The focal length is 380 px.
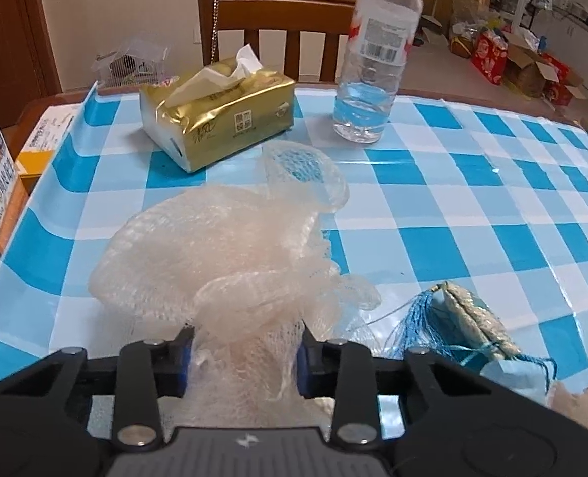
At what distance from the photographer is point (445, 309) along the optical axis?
257 mm

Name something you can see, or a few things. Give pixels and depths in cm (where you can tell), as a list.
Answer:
- water bottle (377, 50)
- chair (276, 15): 66.3 cm
- pale mesh bath sponge (231, 261)
- gold tissue pack (219, 118): 32.2 cm
- tasselled sachet (468, 321): 23.9 cm

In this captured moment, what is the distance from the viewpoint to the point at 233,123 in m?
0.336

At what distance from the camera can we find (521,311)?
0.285m

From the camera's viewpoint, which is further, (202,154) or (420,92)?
(420,92)

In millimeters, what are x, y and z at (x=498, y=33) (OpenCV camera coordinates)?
(1904, -1812, 2641)

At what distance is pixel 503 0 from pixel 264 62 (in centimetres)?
307.3

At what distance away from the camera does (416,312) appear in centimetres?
26.8

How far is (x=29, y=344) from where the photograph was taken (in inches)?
7.73

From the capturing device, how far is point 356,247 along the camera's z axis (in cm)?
30.7

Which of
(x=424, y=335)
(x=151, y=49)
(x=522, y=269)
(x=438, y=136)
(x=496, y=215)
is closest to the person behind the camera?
(x=424, y=335)

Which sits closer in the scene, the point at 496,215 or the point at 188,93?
the point at 188,93

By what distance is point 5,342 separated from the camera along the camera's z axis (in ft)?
0.589

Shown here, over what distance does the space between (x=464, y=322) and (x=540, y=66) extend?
3.291m

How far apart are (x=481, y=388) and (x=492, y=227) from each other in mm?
318

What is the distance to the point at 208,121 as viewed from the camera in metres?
0.316

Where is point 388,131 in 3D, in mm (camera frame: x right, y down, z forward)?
(115, -127, 428)

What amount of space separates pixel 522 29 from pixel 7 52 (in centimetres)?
416.3
